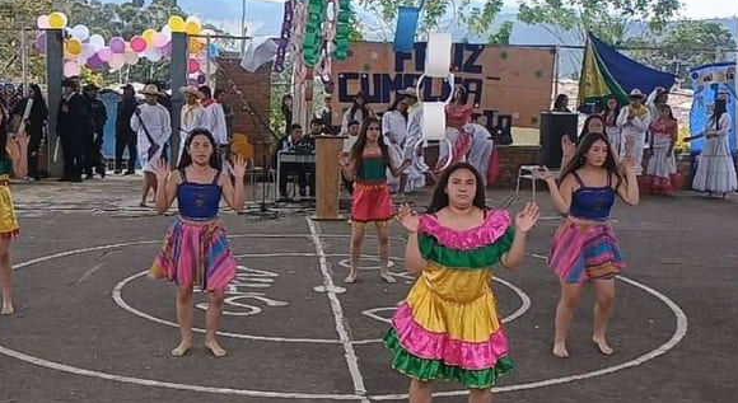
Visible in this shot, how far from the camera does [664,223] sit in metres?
12.6

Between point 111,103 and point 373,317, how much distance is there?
1488 cm

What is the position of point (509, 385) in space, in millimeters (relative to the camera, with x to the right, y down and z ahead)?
(793, 1041, 5624)

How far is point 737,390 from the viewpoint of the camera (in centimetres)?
567

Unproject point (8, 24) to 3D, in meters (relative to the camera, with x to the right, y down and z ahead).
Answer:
(-10.40, -5.10, 28.59)

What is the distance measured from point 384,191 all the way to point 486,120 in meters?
8.69

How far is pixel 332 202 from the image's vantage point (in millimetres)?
12136

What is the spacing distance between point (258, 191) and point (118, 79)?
19287 mm

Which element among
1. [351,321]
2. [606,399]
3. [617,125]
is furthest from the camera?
[617,125]

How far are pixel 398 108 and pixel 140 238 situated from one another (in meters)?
5.85

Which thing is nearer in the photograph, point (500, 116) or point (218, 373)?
point (218, 373)

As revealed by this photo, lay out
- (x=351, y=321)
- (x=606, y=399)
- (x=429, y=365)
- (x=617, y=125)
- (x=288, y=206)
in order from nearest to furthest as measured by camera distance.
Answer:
(x=429, y=365), (x=606, y=399), (x=351, y=321), (x=288, y=206), (x=617, y=125)

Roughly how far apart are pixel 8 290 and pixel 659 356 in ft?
14.6

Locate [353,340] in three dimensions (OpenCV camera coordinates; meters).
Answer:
(-0.10, 0.91, 6.52)

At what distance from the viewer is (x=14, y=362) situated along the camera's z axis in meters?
5.81

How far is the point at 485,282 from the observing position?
14.9 ft

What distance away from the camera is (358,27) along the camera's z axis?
781 inches

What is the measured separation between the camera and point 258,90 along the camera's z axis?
55.8 feet

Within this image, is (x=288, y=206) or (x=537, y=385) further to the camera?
(x=288, y=206)

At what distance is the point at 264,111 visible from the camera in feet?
55.9

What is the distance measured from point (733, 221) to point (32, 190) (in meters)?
9.95

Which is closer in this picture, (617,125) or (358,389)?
(358,389)

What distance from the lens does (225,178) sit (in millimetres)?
6076
